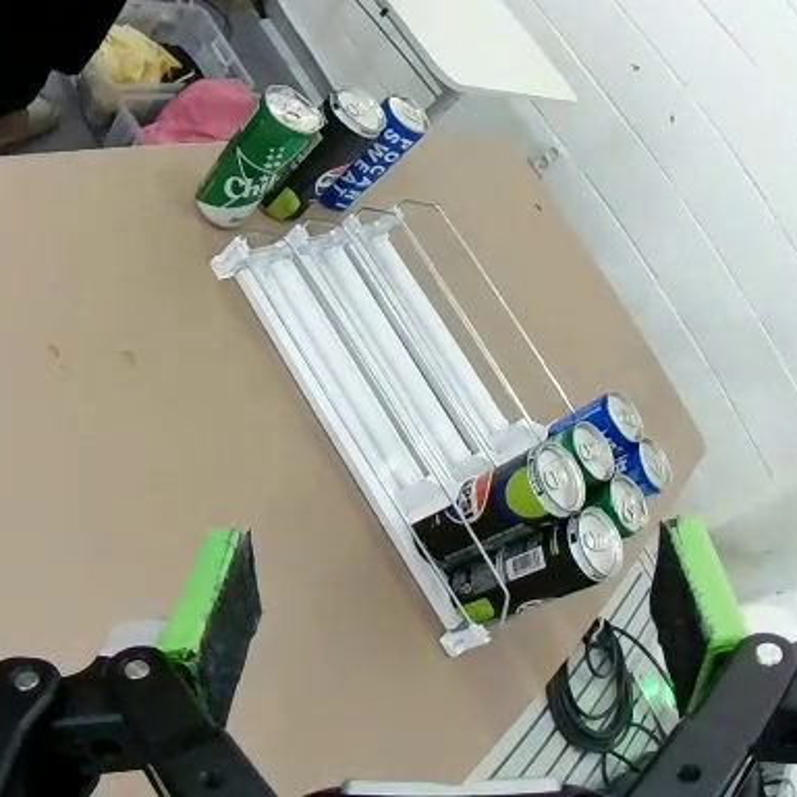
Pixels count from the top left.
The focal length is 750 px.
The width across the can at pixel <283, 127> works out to 0.049 meters.
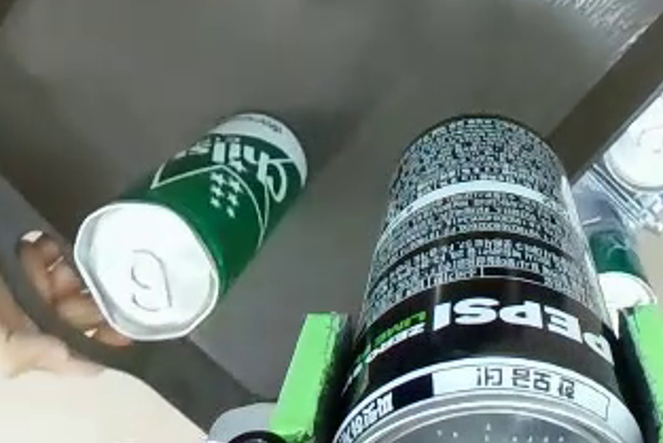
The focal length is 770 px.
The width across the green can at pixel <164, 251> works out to 0.049 meters.
